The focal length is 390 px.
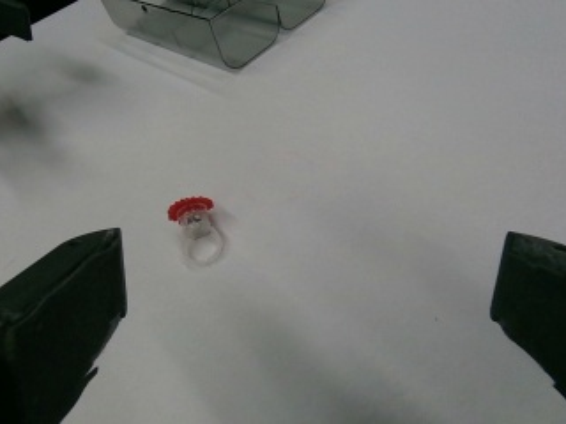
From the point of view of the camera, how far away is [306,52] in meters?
0.289

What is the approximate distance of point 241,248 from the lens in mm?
189

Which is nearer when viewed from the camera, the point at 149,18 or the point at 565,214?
the point at 565,214

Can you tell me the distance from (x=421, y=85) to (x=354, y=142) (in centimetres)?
5.9

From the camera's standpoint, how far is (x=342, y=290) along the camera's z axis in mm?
164

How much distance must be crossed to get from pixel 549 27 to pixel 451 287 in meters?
0.190

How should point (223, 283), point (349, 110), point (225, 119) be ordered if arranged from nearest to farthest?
point (223, 283), point (349, 110), point (225, 119)

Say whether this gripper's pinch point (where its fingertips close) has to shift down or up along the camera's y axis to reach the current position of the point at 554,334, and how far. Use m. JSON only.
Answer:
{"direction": "down", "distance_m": 0.018}

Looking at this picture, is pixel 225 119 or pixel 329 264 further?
pixel 225 119

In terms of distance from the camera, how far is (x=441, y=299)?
0.152 meters

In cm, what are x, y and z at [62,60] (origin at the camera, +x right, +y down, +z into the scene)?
(-22.7, -15.6, 38.6)

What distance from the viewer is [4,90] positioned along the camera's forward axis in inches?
14.56

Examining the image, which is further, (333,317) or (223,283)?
(223,283)

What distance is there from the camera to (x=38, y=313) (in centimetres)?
5.0

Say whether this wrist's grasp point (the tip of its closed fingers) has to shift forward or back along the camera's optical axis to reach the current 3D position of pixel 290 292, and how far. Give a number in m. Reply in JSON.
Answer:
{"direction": "forward", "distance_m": 0.056}

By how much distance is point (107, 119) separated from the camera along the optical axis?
295mm

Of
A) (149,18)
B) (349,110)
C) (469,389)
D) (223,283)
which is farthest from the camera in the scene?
(149,18)

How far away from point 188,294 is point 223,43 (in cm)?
18.5

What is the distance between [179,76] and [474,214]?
0.245 metres

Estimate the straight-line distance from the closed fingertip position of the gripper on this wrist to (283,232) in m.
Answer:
0.077

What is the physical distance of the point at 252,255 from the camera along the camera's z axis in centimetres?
18.5

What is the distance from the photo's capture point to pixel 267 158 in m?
0.225

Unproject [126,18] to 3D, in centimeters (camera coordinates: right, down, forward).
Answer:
(-14.9, -18.4, 35.8)

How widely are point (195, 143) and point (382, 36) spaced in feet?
0.507

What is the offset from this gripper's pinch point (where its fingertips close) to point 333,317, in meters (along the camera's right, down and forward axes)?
(0.016, 0.036, 0.044)

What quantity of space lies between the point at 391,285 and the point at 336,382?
0.147 ft

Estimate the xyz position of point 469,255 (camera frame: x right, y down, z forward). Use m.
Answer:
(0.076, 0.018, 0.160)
